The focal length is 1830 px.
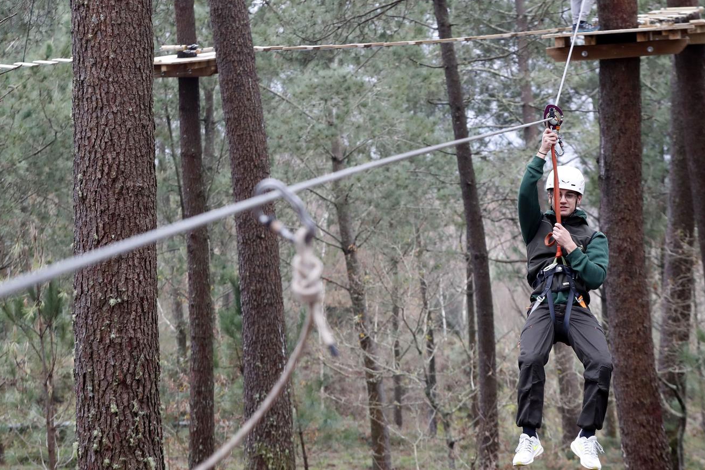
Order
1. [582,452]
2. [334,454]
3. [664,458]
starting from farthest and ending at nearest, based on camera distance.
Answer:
[334,454], [664,458], [582,452]

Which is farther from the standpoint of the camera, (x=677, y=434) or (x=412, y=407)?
(x=412, y=407)

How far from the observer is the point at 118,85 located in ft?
36.0

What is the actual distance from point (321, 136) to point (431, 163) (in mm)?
4022

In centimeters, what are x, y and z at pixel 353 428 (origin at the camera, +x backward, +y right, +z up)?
(-3925, 2, -415)

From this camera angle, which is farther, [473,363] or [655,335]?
[655,335]

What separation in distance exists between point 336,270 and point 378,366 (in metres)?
12.3

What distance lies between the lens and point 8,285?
128 inches

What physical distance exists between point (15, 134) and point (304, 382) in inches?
247

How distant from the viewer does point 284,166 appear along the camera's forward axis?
39.0 meters

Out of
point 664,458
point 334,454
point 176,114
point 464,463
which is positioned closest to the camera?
point 664,458

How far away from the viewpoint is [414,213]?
39.6 m

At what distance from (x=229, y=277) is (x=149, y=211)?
17.7 metres

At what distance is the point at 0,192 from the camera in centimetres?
3126

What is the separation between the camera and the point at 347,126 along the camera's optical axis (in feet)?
116

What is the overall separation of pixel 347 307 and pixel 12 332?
20.0 meters

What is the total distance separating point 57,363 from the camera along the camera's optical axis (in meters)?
24.2

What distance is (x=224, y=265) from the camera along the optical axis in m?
34.1

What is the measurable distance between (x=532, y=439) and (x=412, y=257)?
23832 mm

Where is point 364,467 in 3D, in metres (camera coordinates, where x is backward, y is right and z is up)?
(-46.35, 0.30, -5.88)

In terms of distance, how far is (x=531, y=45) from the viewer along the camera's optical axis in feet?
94.5

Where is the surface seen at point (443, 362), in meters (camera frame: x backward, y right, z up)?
(-43.94, 2.18, -3.08)

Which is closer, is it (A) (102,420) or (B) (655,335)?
(A) (102,420)
